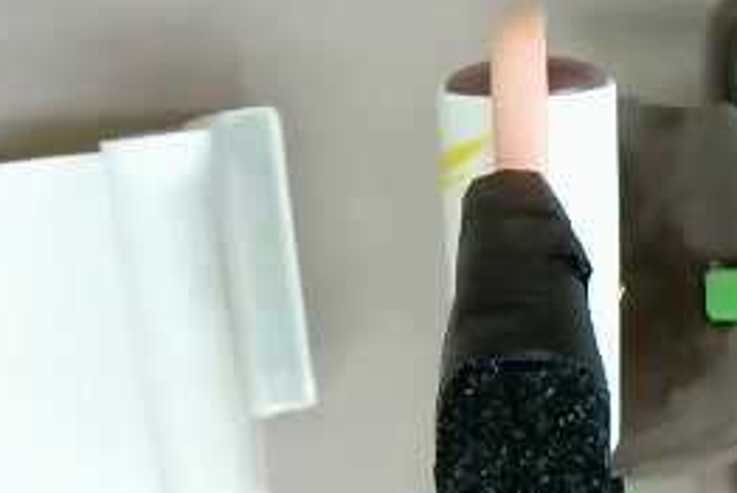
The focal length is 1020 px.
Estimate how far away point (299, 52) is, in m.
0.36
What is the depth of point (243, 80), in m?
0.35
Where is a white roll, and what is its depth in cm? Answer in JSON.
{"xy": [158, 176], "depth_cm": 23.0}
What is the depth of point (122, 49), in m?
0.32
